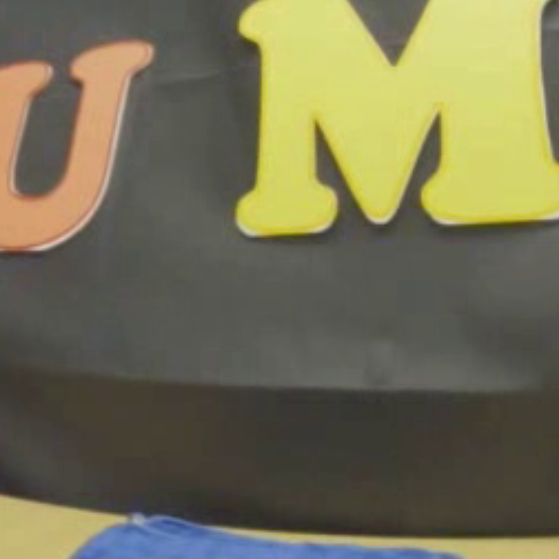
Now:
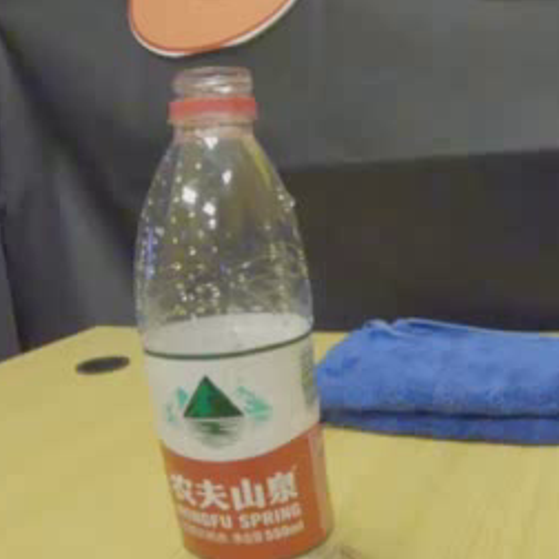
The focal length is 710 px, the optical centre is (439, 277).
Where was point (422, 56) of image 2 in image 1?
[185, 285]
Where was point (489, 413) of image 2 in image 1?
out of view
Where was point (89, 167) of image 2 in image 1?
out of view
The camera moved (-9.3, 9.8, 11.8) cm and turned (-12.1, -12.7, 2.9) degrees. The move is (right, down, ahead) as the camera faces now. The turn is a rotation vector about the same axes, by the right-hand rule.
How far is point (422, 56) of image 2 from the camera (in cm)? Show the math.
Match in image 1: (185, 285)
Lens distortion: too large to triangulate
Depth by eye ≈ 63.9 cm
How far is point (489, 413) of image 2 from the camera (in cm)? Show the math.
Match in image 1: out of view, so can't triangulate
Depth by eye ≈ 43.8 cm
